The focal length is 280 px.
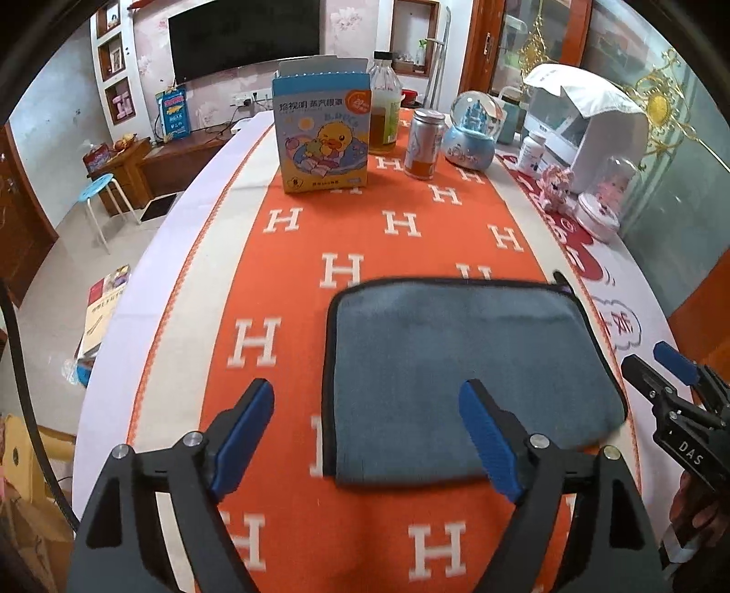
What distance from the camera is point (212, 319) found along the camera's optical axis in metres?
0.250

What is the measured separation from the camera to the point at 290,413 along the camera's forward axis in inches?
8.10

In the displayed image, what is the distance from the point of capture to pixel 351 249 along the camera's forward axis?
1.019 feet

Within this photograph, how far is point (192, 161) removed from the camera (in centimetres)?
149.9

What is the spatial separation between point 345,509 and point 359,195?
371 mm

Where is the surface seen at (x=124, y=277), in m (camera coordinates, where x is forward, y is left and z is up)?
(0.498, 0.583, 0.079)

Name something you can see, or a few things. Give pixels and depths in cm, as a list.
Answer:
- grey towel [461, 370]: 21.9 cm
- bottle [384, 105]: 38.0 cm
- snow globe [470, 132]: 40.3 cm
- orange H-patterned table runner [356, 237]: 32.2 cm
- can [424, 143]: 36.3 cm
- blue duck box [321, 132]: 30.4 cm

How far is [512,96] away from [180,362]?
33.91 inches

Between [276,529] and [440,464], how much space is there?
0.426 feet

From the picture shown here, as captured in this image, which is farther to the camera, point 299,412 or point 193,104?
point 193,104

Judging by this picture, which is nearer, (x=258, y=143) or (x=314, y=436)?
(x=314, y=436)

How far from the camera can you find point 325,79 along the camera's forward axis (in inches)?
9.69

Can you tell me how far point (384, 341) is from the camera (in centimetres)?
23.1

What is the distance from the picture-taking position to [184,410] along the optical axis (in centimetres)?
19.6

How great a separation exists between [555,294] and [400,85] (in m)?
0.408

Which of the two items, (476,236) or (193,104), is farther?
(193,104)

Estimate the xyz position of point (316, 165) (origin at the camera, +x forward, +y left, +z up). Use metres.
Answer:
(0.342, 0.063, 0.195)

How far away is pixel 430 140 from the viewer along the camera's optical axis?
1.169 feet
